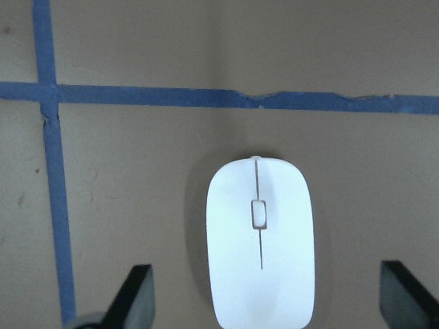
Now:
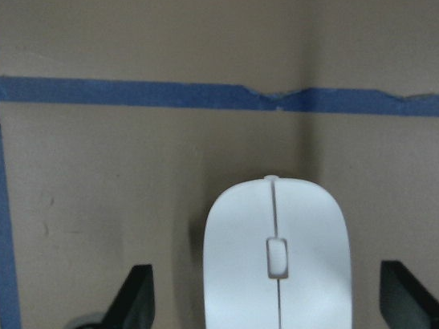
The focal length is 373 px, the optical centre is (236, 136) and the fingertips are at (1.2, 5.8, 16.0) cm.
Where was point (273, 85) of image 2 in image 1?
[256, 90]
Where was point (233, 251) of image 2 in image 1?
[227, 210]
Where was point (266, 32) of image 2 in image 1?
[250, 52]
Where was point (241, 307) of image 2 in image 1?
[233, 250]
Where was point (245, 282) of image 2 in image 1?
[235, 232]
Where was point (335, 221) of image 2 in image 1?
[301, 188]
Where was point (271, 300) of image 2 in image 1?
[255, 245]
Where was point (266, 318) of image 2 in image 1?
[251, 257]
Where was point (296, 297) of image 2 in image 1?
[273, 242]
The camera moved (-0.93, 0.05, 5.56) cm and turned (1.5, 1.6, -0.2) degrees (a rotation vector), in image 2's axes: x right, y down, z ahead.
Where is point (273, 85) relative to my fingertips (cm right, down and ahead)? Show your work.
In image 1: (256, 90)
Lens distortion: small
Without the rotation = (256, 90) rotated by (-1.5, -1.6, 0.2) degrees = (246, 100)
Shift in x = 246 - 273 = -27 px
Pixels from centre = 246 - 236 = 10 px
Depth = (focal length × move right - pixels from centre × move ahead) / shift = (373 × (-0.93) - 10 × 5.56) / (-27) = (-346.89 - 55.6) / (-27) = -402.49 / (-27) = 14.9 cm
Right of the camera = (x - centre x) × depth / focal length = (273 - 236) × 14.9 / 373 = 1.5 cm
Down from the camera = (y - centre y) × depth / focal length = (85 - 136) × 14.9 / 373 = -2.0 cm
From the fingertips = (right, down, depth) - fingertips = (1.5, -2.0, 14.9) - (1.2, 5.8, 16.0) = (0.3, -7.8, -1.1) cm
If I closed now, would that point be between the fingertips? no
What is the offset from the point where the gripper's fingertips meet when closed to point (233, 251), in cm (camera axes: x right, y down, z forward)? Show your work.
In image 1: (227, 210)
Lens distortion: small
Without the rotation = (227, 210) rotated by (-1.5, -1.6, 0.2) degrees = (216, 220)
Shift in y = 220 - 251 = -31 px
Pixels from centre = 220 - 136 = 84 px
Depth = (focal length × move down - pixels from centre × move ahead) / shift = (373 × 0.05 - 84 × 5.56) / (-31) = (18.65 - 467.04) / (-31) = -448.39 / (-31) = 14.5 cm
Right of the camera = (x - centre x) × depth / focal length = (233 - 236) × 14.5 / 373 = -0.1 cm
Down from the camera = (y - centre y) × depth / focal length = (251 - 136) × 14.5 / 373 = 4.5 cm
From the fingertips = (right, down, depth) - fingertips = (-0.1, 4.5, 14.5) - (1.2, 5.8, 16.0) = (-1.3, -1.3, -1.5) cm
If I closed now, would that point be between the fingertips? maybe
